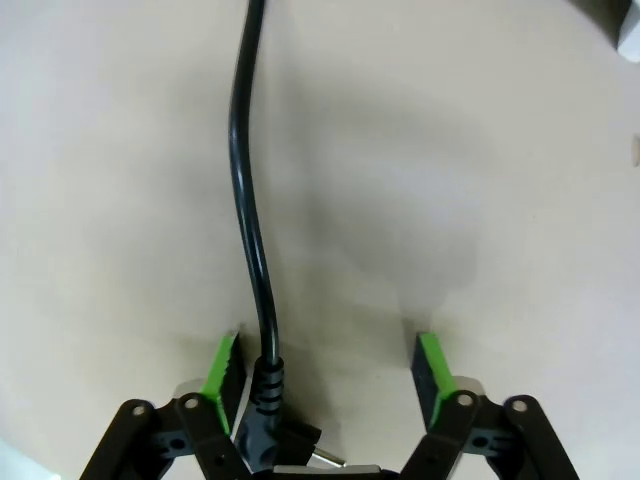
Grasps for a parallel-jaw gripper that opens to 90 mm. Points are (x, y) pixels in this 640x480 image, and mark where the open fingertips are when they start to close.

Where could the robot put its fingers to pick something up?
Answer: [[216, 233], [290, 225]]

